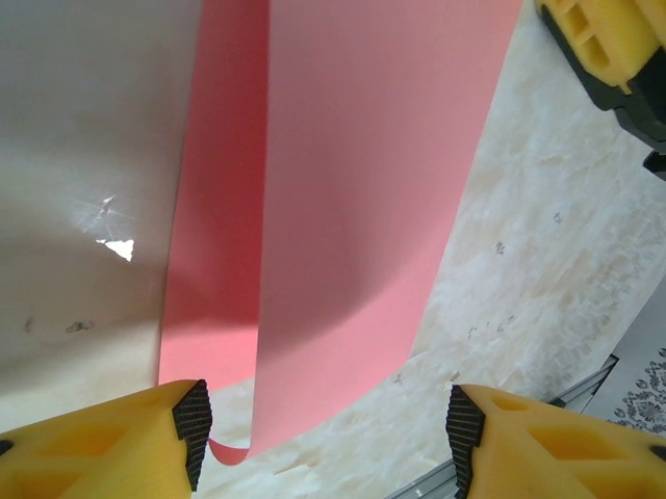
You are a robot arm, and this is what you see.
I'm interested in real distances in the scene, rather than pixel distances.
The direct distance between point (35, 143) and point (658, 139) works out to 15.4 cm.
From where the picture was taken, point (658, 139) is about 11.6 cm away.
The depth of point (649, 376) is 60.4 cm.
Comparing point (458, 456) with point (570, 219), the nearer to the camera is point (458, 456).
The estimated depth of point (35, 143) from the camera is 7.2 cm.
